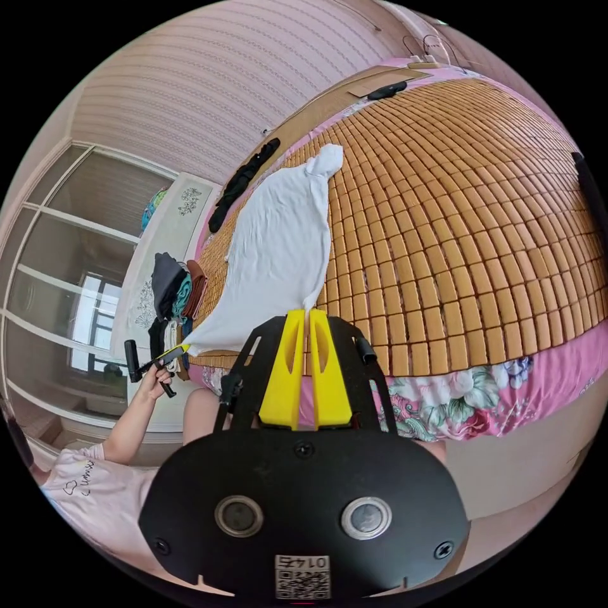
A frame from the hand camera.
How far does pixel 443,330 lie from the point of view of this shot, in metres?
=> Approximately 0.150 metres.
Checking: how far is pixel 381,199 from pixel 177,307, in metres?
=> My estimate is 0.868 metres.
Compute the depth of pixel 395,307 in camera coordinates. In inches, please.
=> About 7.6 inches from the camera.
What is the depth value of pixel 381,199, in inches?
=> 9.2 inches, roughly.
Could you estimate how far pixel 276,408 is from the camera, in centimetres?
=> Around 6.1 centimetres.
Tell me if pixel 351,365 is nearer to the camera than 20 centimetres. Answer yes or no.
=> Yes.
